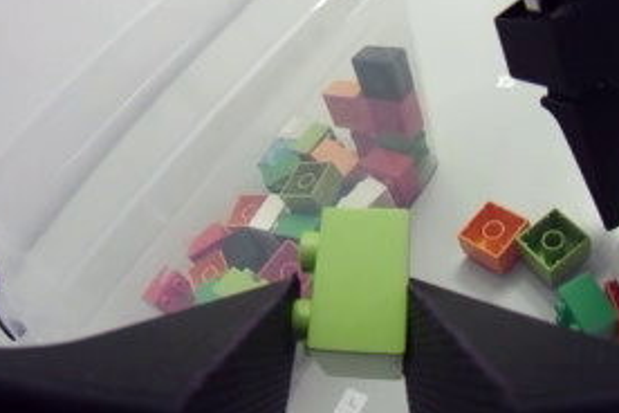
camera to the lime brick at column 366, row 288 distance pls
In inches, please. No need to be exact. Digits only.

4

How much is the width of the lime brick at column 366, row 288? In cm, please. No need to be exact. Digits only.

2

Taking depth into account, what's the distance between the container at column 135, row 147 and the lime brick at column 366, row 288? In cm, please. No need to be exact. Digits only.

29

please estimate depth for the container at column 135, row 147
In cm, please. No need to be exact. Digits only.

34

